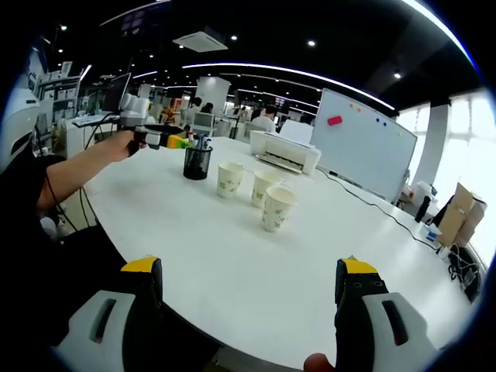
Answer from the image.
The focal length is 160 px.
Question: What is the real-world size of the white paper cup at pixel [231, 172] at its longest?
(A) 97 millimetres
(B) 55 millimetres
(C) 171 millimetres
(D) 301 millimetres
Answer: A

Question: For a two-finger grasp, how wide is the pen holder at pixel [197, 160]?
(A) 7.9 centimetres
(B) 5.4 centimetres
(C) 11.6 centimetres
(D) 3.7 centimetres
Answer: A

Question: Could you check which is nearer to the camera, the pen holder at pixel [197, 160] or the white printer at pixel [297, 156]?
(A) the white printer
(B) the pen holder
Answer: B

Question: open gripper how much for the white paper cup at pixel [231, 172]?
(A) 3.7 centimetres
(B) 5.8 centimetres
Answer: B

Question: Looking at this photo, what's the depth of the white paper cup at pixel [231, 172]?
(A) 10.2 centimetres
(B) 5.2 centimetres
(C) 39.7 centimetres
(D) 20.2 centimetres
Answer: C

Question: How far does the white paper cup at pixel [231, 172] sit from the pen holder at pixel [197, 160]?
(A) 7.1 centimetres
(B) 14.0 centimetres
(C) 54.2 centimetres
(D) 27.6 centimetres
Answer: B

